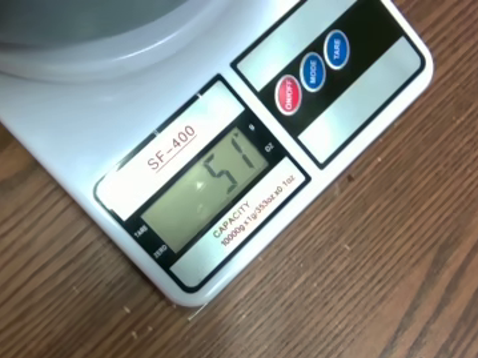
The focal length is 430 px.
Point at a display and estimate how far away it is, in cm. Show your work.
Position in the image: (221, 173)
Edges: (158, 234), (252, 145)
Apparent size = √((252 − 158)² + (234 − 145)²) = 129 px
Actual size ≈ 5.0 cm
Depth = focal length × actual size ÷ apparent size = 430 × 5.0 ÷ 129 = 16.7 cm
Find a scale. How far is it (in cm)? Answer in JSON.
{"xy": [195, 120], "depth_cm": 16.5}
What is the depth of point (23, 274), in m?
0.175
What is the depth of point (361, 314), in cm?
18.5
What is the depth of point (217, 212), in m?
0.167
